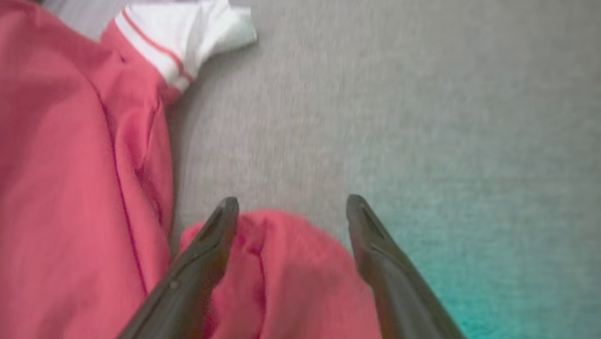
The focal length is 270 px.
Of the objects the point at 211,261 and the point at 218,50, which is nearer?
the point at 211,261

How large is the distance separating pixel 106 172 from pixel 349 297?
0.401 feet

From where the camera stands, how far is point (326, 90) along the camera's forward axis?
139 mm

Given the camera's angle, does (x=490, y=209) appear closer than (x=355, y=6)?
Yes

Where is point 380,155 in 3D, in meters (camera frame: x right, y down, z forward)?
(0.034, -0.006, 0.116)

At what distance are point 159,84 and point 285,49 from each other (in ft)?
0.253

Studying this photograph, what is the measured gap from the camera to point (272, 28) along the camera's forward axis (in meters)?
0.178

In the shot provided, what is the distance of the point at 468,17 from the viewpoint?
135mm

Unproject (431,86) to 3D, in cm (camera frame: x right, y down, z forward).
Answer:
(5.8, -3.7, 12.3)

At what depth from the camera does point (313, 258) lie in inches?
3.73

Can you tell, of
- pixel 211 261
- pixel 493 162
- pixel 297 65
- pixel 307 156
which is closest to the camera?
pixel 211 261

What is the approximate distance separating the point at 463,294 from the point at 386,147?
0.199 ft

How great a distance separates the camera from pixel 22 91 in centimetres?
14.6

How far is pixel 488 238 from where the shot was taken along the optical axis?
0.092m

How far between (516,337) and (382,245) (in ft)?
0.165

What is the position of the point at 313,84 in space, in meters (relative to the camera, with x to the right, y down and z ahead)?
(0.006, -0.045, 0.143)

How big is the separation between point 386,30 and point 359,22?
18 millimetres

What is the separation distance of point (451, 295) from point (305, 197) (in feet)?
0.208

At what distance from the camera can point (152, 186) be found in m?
0.128

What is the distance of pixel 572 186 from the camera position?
9.2 cm

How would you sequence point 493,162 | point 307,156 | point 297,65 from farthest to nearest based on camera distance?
1. point 297,65
2. point 307,156
3. point 493,162

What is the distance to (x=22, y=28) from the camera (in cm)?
16.8

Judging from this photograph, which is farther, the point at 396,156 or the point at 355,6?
the point at 355,6
